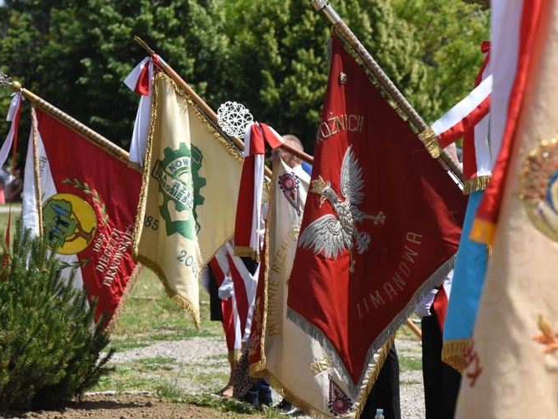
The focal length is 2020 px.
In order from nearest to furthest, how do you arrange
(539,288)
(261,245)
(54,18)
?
(539,288) < (261,245) < (54,18)

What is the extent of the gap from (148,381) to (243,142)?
9.45ft

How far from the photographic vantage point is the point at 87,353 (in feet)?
41.1

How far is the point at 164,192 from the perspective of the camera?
555 inches

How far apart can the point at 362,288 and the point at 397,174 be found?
62 cm

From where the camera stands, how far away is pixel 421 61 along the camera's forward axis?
2536 inches

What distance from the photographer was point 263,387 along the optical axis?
15736 millimetres

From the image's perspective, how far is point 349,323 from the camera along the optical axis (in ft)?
34.2

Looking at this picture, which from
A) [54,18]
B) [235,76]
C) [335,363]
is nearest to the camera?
[335,363]

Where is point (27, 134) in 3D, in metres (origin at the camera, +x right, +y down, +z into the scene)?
(-9.12, -2.71, 73.13)

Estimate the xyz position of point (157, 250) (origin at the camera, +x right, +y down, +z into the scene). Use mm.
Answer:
(-851, 290, 14155)

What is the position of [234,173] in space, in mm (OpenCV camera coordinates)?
(-321, -264, 14628)

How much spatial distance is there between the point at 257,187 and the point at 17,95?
260 cm

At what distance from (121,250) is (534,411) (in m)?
10.6

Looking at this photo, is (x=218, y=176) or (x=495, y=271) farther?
(x=218, y=176)

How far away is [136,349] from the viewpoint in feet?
70.0

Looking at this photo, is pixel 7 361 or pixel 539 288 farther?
pixel 7 361

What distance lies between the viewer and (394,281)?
10395mm

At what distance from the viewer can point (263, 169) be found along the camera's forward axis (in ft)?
43.1

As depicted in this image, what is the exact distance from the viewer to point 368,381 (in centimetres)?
1072

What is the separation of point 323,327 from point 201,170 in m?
4.45

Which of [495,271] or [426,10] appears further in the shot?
[426,10]

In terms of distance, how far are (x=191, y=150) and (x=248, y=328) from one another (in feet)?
7.22
